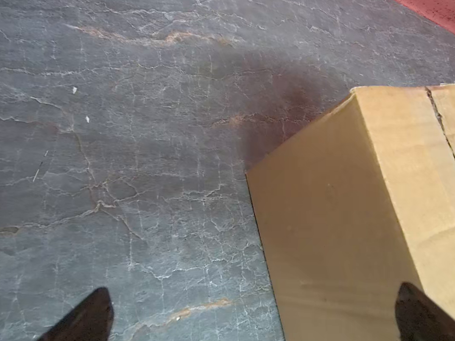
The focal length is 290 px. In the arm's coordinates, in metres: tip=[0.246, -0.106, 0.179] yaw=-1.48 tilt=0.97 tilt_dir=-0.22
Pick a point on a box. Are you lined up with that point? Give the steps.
Box: pixel (389, 200)
Where the gripper would land if lowered straight down: (166, 290)
Error right in the image ~ 0.084 m
Error up in the image ~ 0.042 m
Image right, in the arm's axes = (cos(yaw), sin(yaw)) = (cos(-1.48), sin(-1.48)) = (0.091, -0.996)
Image up, in the arm's axes = (-sin(yaw), cos(yaw)) = (0.996, 0.091)
Move = error right * image right + error up * image up = 0.084 * (0.091, -0.996) + 0.042 * (0.996, 0.091) = (0.049, -0.080) m
Target = tip + move = (0.246, -0.106) + (0.049, -0.080) = (0.295, -0.186) m
Distance to move = sqrt(0.049**2 + (-0.080)**2) = 0.094 m
Lined up (within 0.02 m)? 0.094 >= 0.02, so no
